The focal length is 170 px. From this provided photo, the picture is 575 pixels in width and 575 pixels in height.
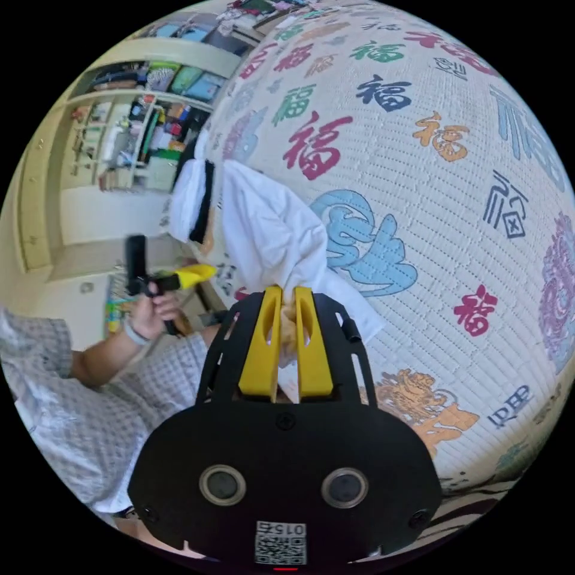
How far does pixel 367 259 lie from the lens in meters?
0.16

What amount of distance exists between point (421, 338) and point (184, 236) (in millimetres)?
548

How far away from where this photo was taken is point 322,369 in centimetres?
6.6

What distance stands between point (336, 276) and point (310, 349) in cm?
11.8

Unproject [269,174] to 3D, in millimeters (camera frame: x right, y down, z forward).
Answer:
(-31, -184, 226)

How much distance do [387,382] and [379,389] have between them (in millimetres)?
15

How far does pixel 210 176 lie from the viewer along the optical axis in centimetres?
36.5

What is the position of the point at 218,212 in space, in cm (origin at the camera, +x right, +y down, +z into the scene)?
(-17.3, -19.4, 36.1)

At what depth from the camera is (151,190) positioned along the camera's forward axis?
1.46 m

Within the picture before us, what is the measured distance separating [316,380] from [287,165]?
0.26 metres

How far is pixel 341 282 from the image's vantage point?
0.565 ft

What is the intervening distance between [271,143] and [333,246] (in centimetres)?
21.2

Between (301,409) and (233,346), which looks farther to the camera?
(233,346)

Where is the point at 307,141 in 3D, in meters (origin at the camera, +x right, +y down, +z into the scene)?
(0.024, -0.200, 0.171)

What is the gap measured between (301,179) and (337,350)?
20.7 centimetres

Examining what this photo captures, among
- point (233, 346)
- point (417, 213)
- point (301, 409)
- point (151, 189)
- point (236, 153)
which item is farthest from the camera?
point (151, 189)

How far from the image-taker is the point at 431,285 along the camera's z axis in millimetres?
118

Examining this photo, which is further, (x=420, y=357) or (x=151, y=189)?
(x=151, y=189)

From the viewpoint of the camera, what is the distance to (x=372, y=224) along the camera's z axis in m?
0.14

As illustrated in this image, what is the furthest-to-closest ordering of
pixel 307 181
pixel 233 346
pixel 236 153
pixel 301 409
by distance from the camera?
pixel 236 153
pixel 307 181
pixel 233 346
pixel 301 409

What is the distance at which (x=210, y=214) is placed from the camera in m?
0.40

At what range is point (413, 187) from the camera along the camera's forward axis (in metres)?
0.11

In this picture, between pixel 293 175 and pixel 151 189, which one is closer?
pixel 293 175
